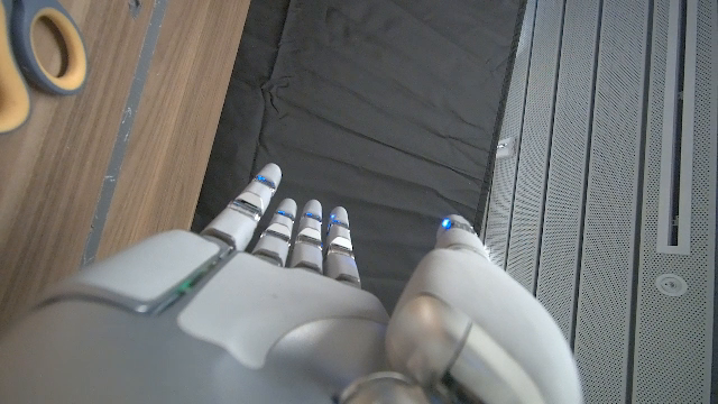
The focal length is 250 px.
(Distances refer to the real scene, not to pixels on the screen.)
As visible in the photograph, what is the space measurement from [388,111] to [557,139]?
1.266 m

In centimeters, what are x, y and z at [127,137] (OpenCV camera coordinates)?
(-22.9, -6.6, 25.1)

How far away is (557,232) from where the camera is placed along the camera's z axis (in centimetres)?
132.1

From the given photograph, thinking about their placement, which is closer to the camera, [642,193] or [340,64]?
[340,64]

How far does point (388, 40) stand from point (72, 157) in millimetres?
790

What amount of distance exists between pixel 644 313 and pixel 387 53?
1300 millimetres

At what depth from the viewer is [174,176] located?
1.212ft

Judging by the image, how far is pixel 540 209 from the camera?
1437mm

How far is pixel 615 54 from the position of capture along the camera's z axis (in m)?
1.257

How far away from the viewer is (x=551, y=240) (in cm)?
133.6

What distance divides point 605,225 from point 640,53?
0.768 m

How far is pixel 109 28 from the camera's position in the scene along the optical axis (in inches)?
7.93

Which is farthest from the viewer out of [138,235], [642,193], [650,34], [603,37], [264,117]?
[603,37]

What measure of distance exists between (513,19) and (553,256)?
1064mm

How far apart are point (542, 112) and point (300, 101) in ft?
5.340

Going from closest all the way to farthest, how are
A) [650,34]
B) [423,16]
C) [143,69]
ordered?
[143,69], [423,16], [650,34]

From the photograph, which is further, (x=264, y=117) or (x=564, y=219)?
(x=564, y=219)

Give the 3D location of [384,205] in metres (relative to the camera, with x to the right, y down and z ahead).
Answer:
(0.092, -0.006, 0.759)

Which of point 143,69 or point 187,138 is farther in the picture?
point 187,138

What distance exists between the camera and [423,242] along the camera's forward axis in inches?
32.02

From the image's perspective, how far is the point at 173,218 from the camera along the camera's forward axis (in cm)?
39.7

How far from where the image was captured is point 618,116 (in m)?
1.183

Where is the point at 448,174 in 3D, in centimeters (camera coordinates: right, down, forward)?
(31.9, -10.5, 84.2)
